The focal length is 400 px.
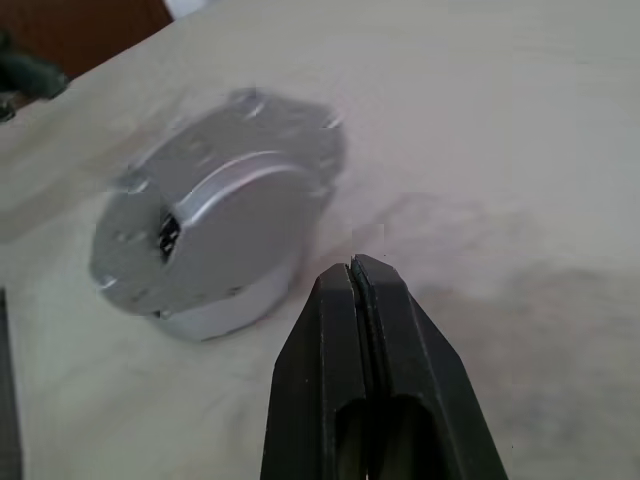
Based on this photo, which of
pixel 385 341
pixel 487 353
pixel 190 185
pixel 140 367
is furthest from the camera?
pixel 140 367

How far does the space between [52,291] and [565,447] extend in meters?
0.298

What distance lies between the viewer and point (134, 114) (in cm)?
45.5

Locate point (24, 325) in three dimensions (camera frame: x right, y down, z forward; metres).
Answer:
(-0.189, 0.056, 0.254)

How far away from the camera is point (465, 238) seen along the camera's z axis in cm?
18.1

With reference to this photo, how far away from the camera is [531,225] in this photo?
0.173m

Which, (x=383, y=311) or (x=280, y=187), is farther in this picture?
(x=280, y=187)

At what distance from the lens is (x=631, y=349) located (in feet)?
0.428

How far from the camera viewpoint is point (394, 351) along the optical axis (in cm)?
6.3

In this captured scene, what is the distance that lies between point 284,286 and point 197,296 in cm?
5.9

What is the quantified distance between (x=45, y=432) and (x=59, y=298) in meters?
0.095

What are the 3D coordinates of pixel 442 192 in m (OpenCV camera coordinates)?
(0.066, -0.024, 0.204)

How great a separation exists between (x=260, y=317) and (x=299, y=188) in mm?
90

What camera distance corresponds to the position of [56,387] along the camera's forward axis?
0.210m

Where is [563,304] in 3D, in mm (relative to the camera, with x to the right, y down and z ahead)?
(94, 25, 147)

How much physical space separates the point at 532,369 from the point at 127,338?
0.195 meters

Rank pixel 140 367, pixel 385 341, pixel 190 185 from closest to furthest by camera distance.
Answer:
1. pixel 385 341
2. pixel 190 185
3. pixel 140 367

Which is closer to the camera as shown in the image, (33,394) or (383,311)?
(383,311)

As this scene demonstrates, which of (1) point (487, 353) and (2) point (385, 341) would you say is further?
(1) point (487, 353)

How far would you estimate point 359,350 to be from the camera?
0.212 ft

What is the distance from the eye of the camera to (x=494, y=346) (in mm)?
146

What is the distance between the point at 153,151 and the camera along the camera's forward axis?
0.105 m

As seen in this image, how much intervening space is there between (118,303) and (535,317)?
14.7 centimetres
